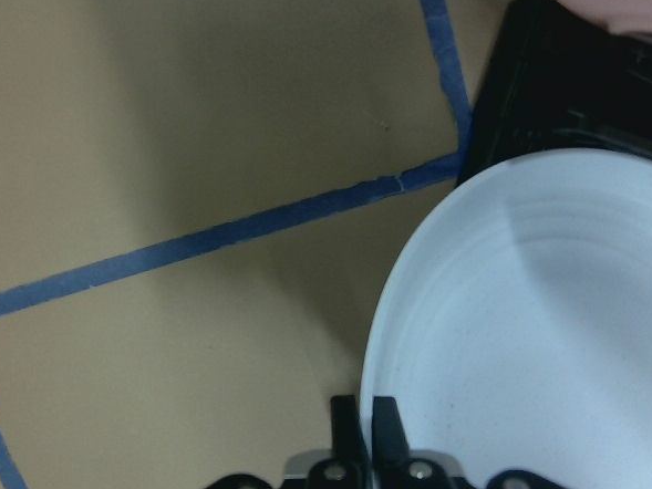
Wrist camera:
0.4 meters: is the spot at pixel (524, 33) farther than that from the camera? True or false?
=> false
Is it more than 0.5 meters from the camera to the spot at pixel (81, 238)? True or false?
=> false
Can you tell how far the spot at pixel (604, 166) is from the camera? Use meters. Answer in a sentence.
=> In this image, the depth of the spot at pixel (604, 166) is roughly 0.171 meters.
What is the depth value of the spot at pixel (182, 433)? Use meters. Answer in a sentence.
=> The range from the camera to the spot at pixel (182, 433) is 0.228 meters.
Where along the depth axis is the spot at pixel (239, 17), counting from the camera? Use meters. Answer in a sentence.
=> The distance between the lens and the spot at pixel (239, 17) is 0.196 meters.
